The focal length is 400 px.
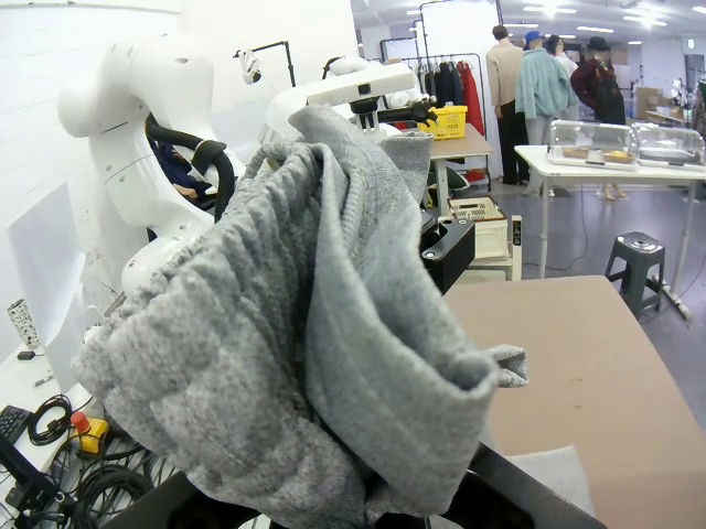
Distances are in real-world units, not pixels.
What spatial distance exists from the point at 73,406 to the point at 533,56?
407.3 centimetres

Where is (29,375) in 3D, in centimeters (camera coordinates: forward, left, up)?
(86.8, 95.9, -30.0)

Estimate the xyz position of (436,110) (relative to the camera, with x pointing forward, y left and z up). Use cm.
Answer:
(238.7, -53.0, 105.1)

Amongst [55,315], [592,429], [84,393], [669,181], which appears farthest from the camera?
[669,181]

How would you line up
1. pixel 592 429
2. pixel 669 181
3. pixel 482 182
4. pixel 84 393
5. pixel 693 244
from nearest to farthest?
pixel 592 429, pixel 84 393, pixel 669 181, pixel 693 244, pixel 482 182

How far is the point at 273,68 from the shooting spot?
2453mm

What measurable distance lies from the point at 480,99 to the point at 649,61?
11.181 ft

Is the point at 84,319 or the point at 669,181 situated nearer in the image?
the point at 84,319

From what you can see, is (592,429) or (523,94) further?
(523,94)

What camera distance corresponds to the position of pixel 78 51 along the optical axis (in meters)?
2.210

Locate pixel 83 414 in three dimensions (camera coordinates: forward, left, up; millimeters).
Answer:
(681, 584, -305)

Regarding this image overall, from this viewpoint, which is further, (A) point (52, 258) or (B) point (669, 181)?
(B) point (669, 181)

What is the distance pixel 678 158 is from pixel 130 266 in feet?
7.179

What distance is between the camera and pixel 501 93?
12.108 feet

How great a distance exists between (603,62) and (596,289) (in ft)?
12.045

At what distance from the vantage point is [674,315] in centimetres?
179.6

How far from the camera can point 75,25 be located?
2096 millimetres

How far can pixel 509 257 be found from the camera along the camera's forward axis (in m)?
1.901

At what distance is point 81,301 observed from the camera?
0.845m

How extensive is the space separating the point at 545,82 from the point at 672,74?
3403 mm

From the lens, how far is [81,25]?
2.157 m

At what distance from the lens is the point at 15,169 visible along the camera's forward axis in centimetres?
185.6

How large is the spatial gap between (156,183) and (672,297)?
8.722 feet
